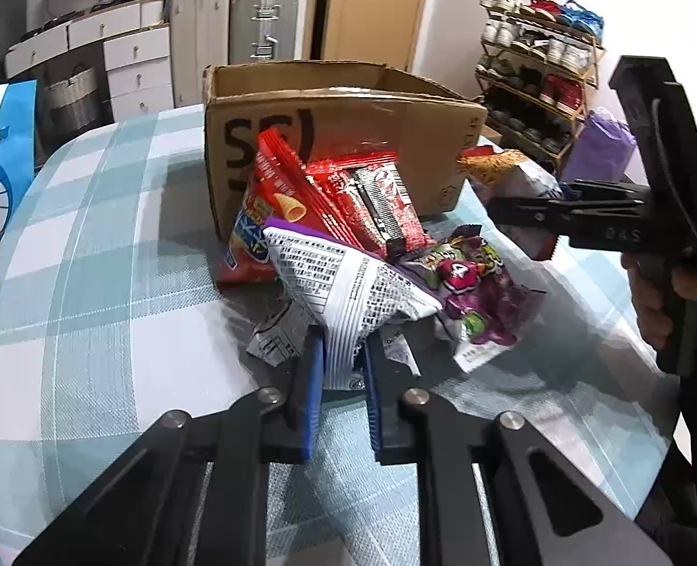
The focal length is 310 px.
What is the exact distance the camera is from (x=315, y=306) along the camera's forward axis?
0.109 meters

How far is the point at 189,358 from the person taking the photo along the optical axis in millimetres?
191

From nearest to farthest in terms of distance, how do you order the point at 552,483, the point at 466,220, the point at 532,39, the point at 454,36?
the point at 552,483 → the point at 466,220 → the point at 532,39 → the point at 454,36

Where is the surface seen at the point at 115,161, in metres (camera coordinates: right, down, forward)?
(-0.351, -0.174, 0.346)

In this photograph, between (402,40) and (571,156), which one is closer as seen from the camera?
(571,156)

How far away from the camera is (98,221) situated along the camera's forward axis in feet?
0.859

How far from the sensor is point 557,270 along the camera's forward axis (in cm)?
30.1

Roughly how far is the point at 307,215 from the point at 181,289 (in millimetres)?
132

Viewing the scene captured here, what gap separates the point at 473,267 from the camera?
0.657ft

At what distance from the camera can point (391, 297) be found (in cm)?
11.4

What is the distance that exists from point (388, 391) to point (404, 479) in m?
0.114

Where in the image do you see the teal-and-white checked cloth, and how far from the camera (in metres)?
[100, 252], 0.236 metres

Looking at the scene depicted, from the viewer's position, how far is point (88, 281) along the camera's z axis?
212 millimetres

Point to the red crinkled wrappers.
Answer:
[353, 196]

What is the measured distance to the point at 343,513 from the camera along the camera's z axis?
13.7 centimetres

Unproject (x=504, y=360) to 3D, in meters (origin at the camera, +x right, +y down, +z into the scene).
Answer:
(0.120, 0.062, 0.215)

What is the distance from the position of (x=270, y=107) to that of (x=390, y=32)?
3.177 m

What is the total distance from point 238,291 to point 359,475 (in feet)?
0.529

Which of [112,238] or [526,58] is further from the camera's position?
[526,58]
